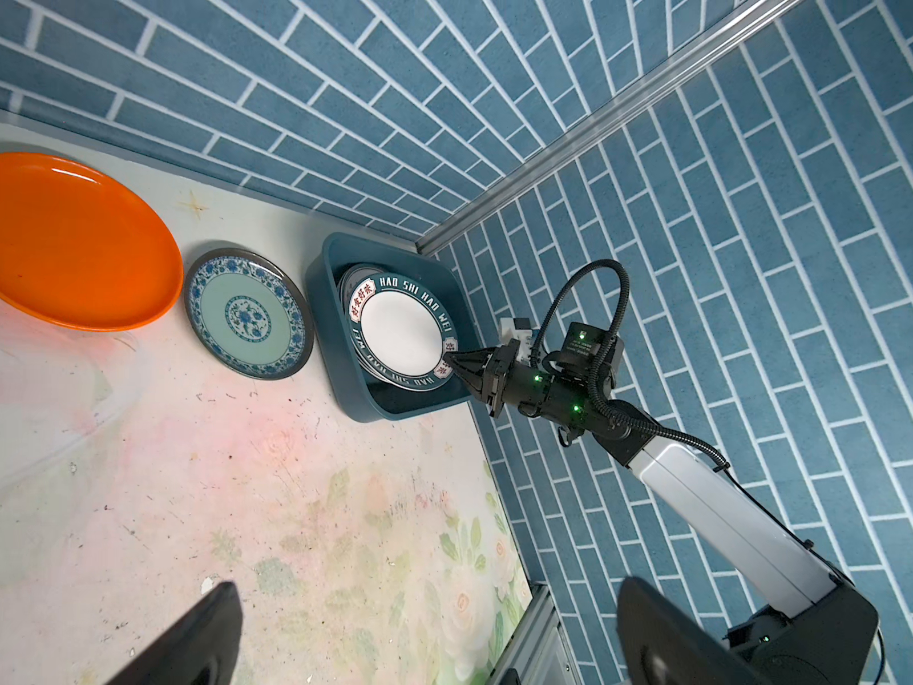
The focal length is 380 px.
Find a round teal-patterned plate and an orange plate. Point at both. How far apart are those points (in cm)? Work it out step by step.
Round teal-patterned plate: at (250, 317), depth ≈ 44.3 cm
Orange plate: at (56, 236), depth ≈ 32.3 cm
Difference across the image ≈ 11.8 cm
Depth difference = 44.3 - 32.3 = 12.0 cm
Distance = √(difference across the image² + depth difference²) = √(11.8² + 12.0²) = 16.8 cm
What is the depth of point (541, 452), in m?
0.78
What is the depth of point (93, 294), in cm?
33.1
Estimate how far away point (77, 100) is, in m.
0.35
